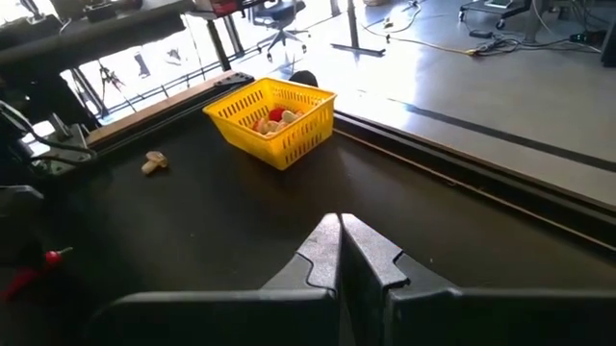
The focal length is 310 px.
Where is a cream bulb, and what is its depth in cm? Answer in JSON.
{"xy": [152, 162], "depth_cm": 42.8}
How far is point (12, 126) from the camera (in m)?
0.394
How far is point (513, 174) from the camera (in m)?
0.270
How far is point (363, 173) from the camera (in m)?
0.341
